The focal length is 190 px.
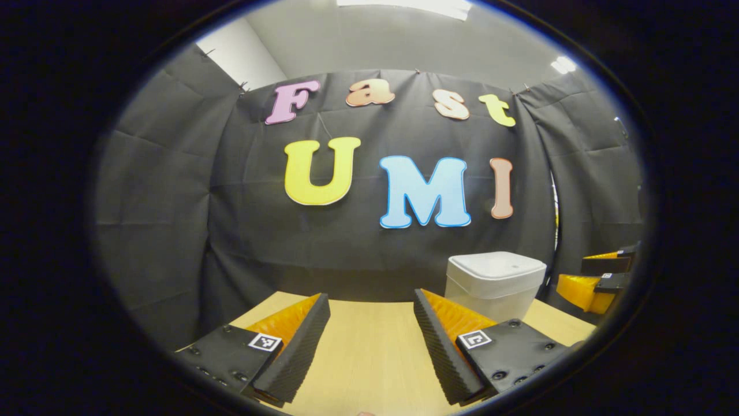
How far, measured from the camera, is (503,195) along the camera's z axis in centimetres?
48.1

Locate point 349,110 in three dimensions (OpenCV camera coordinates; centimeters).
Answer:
(-6.6, -38.0, 52.5)

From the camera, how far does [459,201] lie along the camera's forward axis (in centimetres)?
49.0

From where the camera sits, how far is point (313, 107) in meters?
0.535

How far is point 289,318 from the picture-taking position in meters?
0.088

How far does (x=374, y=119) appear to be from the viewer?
0.510 metres

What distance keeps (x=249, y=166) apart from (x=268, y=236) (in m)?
0.297

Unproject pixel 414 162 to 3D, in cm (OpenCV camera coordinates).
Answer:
(12.6, -15.8, 49.6)

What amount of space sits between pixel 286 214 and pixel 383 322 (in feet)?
1.457

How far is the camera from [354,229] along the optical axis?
508 millimetres

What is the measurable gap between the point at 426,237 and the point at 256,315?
0.537 metres

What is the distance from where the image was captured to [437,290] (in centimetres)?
50.1

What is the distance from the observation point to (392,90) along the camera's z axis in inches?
20.48

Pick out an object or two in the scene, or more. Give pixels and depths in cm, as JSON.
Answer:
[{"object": "bin", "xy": [493, 284], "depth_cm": 23.2}]

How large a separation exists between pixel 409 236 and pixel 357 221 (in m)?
0.154
